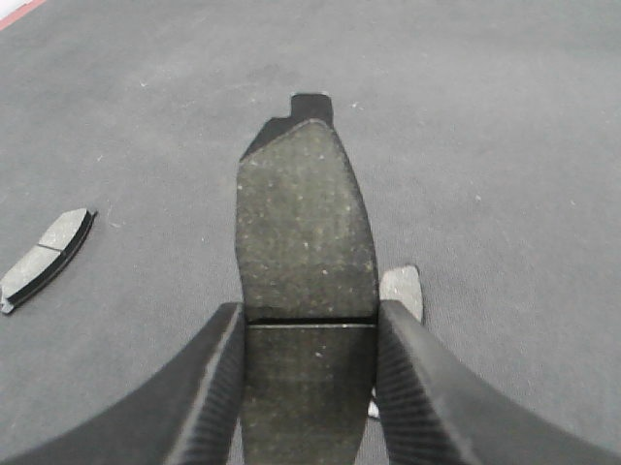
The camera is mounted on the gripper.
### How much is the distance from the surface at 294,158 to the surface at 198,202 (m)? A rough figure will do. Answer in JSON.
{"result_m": 0.35}

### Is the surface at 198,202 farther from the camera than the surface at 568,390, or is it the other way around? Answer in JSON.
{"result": "surface at 198,202"}

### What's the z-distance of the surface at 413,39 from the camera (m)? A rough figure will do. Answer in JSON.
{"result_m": 0.60}

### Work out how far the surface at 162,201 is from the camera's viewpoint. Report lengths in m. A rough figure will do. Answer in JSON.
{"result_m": 0.46}

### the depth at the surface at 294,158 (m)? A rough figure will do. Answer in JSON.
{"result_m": 0.12}

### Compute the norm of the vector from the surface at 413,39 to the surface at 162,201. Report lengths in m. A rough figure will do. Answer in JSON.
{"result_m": 0.37}

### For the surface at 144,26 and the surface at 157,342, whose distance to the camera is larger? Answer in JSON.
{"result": "surface at 144,26"}

